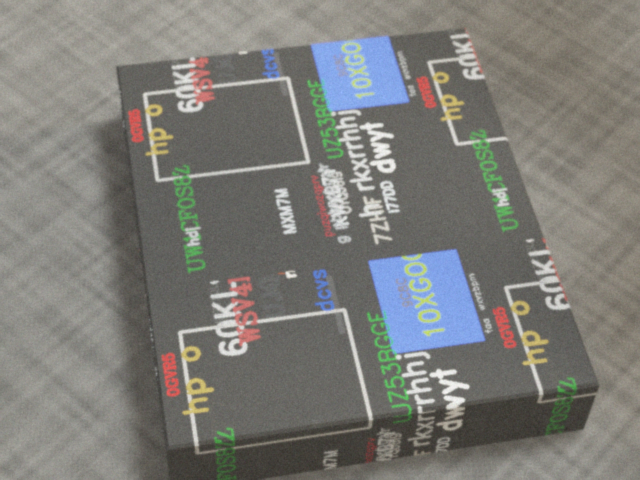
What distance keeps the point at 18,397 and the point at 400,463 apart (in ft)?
0.35

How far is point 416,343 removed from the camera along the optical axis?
1.167ft

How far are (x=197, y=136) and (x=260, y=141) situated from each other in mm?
19

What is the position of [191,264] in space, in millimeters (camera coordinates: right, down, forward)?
(-36, 7, 370)

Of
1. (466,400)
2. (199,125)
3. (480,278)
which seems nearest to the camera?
(466,400)

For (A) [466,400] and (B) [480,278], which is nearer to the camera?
(A) [466,400]

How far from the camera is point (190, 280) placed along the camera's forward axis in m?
0.37

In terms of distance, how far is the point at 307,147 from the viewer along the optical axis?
0.40 meters

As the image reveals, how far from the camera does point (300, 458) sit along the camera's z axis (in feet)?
1.15

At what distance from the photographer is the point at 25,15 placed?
46.7 centimetres

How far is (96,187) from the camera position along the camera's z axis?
0.42 meters

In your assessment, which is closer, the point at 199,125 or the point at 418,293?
the point at 418,293

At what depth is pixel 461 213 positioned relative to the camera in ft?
1.26

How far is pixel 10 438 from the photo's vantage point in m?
0.36

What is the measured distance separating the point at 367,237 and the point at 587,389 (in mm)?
75

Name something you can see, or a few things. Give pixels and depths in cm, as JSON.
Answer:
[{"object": "box", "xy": [341, 260], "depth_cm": 37.3}]

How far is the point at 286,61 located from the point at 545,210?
9.5 cm

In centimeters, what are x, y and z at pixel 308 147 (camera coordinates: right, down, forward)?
(-0.3, -2.8, 39.9)
